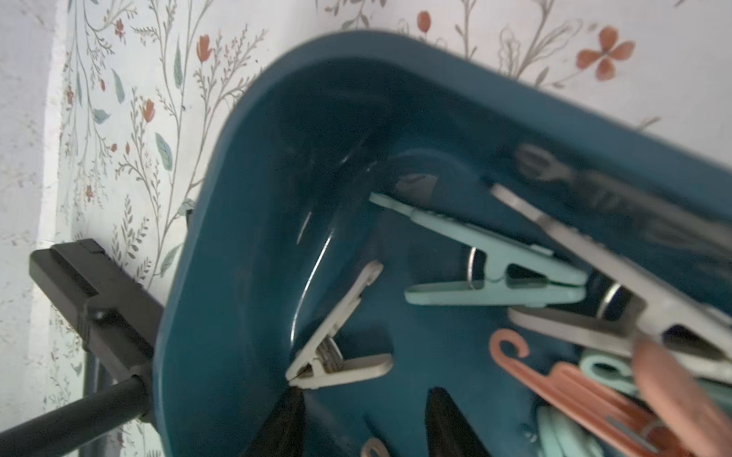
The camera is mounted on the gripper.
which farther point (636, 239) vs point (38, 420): point (38, 420)
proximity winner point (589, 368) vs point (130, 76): point (589, 368)
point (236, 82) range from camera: 0.18 m
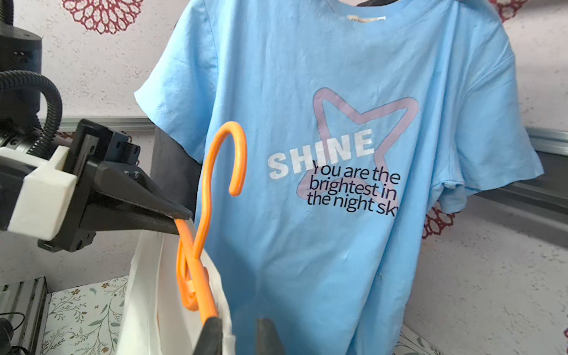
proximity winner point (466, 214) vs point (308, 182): point (308, 182)
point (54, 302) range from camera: 0.57 m
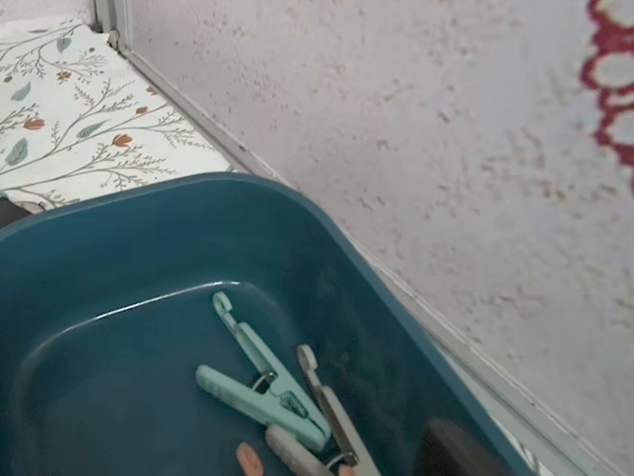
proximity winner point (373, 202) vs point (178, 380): point (178, 380)
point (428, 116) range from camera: 0.29 m
